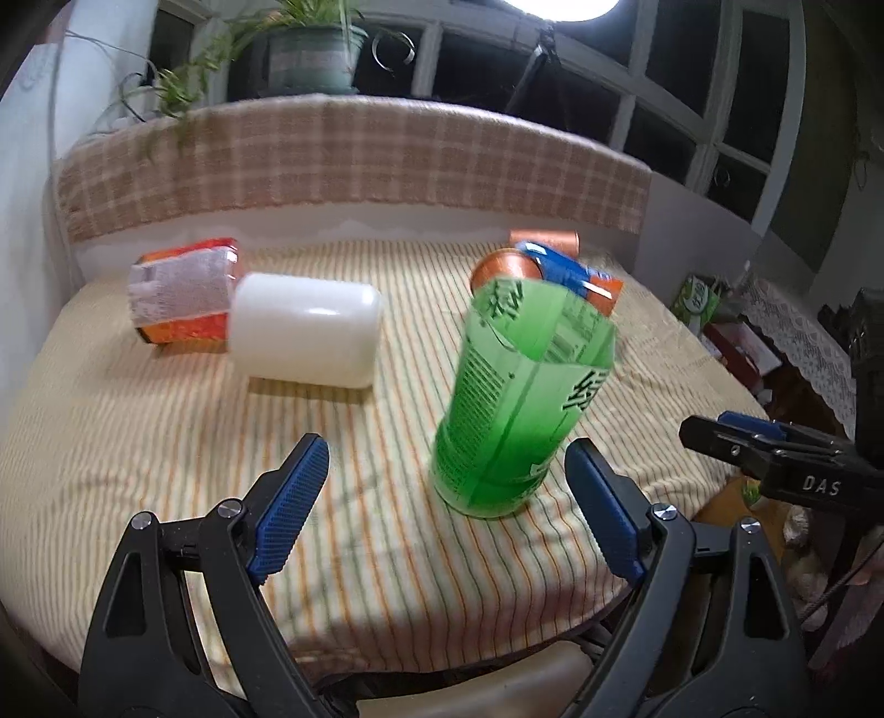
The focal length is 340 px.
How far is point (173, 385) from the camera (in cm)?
19.9
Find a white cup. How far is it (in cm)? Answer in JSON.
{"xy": [307, 337], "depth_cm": 19.0}
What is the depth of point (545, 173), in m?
0.42
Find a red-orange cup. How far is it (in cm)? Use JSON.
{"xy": [183, 293], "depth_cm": 19.5}
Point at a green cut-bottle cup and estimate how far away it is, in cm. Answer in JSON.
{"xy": [520, 398], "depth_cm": 11.5}
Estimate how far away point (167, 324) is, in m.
0.20
